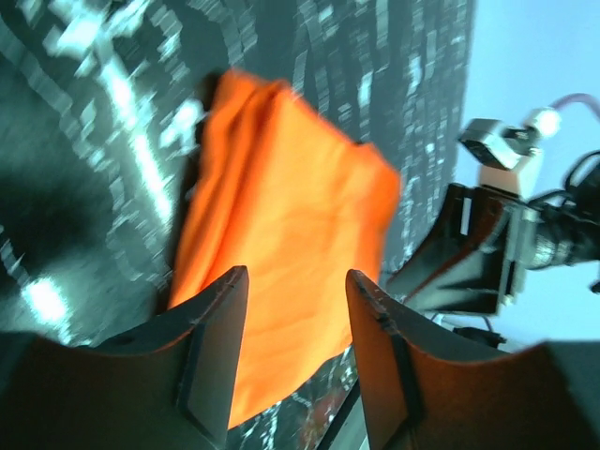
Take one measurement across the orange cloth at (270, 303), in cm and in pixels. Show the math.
Physical span ≈ 19.4 cm
Edge pixels: (245, 420), (313, 111)
Apparent span = √((313 - 245)² + (420 - 111)²) = 316 px
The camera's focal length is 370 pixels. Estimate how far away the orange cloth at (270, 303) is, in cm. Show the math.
Distance from the camera = focal length · physical span / apparent span = 370 · 19.4 / 316 = 22.7 cm
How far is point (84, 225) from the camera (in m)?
0.144
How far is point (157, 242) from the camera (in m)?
0.174
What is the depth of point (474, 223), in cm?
33.0
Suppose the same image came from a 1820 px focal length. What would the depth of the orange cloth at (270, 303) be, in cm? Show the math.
Distance from the camera = focal length · physical span / apparent span = 1820 · 19.4 / 316 = 111.7 cm
